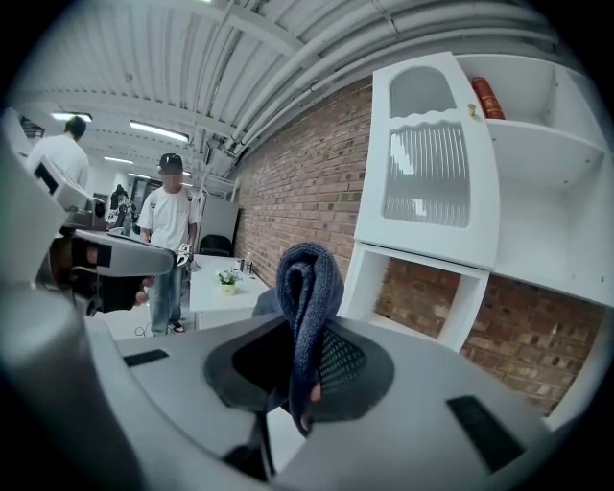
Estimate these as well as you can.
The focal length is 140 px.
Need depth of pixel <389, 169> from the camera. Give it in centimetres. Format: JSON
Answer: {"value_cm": 29.7}
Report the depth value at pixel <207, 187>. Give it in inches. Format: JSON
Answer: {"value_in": 100.2}
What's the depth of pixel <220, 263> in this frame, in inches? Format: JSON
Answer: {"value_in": 59.3}
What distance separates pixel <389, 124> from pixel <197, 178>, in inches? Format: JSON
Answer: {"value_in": 204.7}
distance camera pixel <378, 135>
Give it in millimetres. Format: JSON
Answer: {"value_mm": 315}
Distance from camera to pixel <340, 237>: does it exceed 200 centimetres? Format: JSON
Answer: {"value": false}
